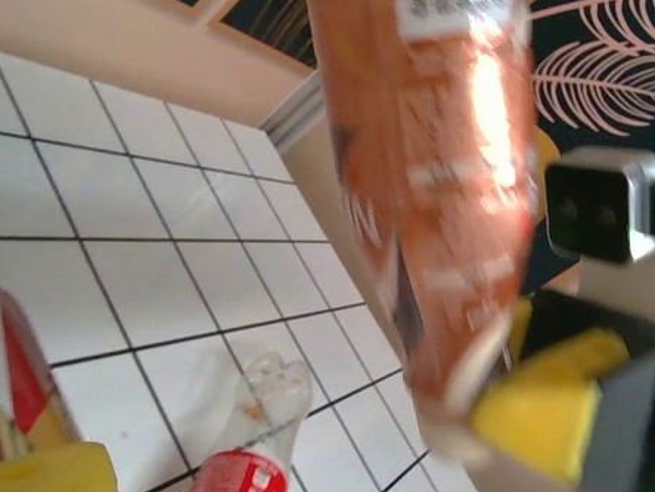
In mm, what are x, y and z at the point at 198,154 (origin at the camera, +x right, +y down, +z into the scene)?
(-146, -104, 688)

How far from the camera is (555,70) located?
28.39 inches

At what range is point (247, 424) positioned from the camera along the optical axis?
18.35 inches

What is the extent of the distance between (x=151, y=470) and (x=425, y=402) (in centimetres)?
27.5

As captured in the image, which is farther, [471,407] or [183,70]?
[183,70]

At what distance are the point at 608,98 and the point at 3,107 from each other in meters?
0.640

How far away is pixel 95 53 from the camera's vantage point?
1.987 feet

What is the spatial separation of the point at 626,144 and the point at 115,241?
0.579 m

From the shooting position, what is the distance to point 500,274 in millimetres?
159

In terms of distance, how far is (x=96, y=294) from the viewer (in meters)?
0.453

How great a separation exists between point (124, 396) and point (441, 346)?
31.0 centimetres

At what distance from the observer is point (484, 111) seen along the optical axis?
0.138 metres

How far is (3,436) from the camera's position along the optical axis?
27.3cm

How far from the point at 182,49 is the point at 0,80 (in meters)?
0.205

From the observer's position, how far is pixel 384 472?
587 millimetres

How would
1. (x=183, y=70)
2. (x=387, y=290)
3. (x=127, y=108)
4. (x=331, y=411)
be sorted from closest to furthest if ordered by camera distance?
(x=387, y=290), (x=331, y=411), (x=127, y=108), (x=183, y=70)

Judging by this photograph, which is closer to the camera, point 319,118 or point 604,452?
point 604,452

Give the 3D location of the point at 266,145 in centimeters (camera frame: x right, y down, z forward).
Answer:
(-8.5, -14.2, 84.7)

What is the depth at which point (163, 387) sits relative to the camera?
44.5 centimetres

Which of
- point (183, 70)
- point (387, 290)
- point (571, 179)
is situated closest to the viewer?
point (387, 290)

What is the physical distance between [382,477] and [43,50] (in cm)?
52.3

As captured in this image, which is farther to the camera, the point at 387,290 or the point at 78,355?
the point at 78,355

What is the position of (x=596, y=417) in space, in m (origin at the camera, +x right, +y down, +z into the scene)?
(0.084, 0.053, 0.173)
